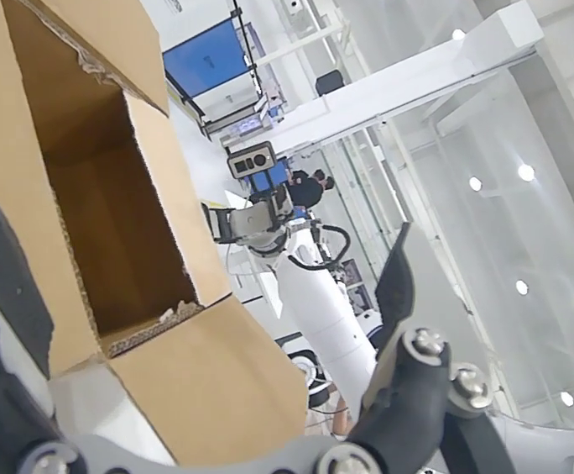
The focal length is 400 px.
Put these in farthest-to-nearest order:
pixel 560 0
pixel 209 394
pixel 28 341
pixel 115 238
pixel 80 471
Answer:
1. pixel 560 0
2. pixel 115 238
3. pixel 209 394
4. pixel 28 341
5. pixel 80 471

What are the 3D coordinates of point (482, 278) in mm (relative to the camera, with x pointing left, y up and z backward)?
(-2994, -631, -6989)

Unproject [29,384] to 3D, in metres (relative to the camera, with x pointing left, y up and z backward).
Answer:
(0.049, -0.029, -0.071)

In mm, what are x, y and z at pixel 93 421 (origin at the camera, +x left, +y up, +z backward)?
(193, -189, -385)

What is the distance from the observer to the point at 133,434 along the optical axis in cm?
44.2

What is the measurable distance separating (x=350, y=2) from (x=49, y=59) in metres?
7.019

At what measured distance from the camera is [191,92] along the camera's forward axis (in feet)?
16.704

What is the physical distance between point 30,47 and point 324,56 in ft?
21.459

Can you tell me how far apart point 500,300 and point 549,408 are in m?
1.663

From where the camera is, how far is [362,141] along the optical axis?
731.6cm

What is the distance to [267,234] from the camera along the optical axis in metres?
0.544

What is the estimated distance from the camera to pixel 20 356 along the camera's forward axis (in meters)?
0.072

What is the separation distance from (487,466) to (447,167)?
749.8 centimetres

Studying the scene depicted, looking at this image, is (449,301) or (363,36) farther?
(363,36)

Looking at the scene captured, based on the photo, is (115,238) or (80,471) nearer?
(80,471)

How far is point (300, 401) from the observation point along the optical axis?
35.5cm

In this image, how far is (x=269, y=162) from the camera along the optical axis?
56.5 cm

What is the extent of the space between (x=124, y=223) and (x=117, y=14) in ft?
0.712

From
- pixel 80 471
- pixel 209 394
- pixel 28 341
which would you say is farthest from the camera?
pixel 209 394

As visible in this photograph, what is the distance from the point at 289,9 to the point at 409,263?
6.551 metres

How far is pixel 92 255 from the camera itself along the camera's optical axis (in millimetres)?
427

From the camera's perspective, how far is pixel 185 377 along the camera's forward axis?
232mm

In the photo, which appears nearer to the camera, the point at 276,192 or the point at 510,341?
the point at 276,192
